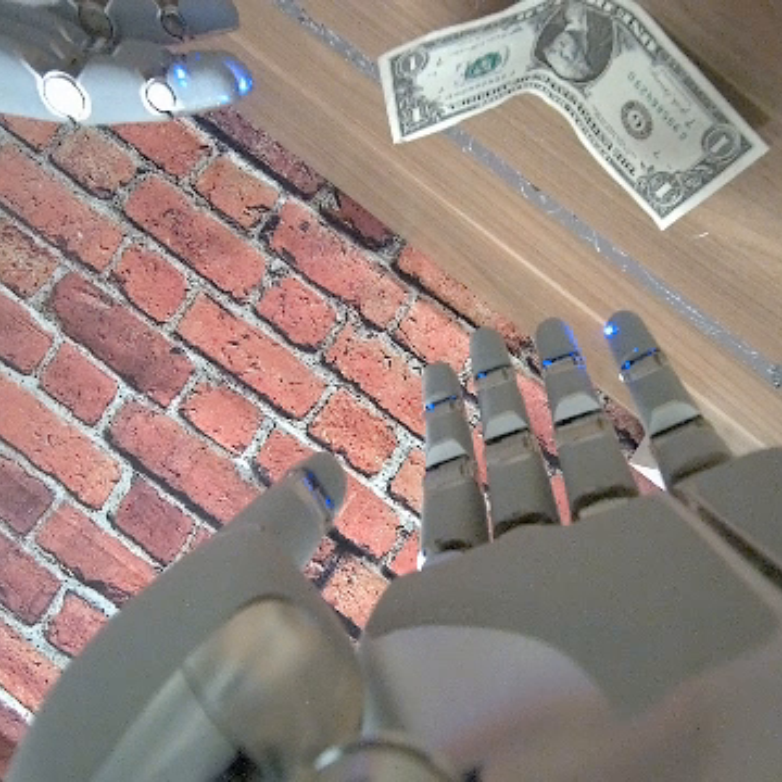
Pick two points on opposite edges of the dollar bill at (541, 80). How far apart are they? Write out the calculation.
Physical size ≈ 12.4 cm
Opposite edges: (414, 40), (764, 152)
Apparent size = sqrt((764 - 414)^2 + (152 - 40)^2) = 367 px
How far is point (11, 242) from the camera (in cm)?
54.7
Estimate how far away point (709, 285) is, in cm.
25.7
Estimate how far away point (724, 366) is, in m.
0.318
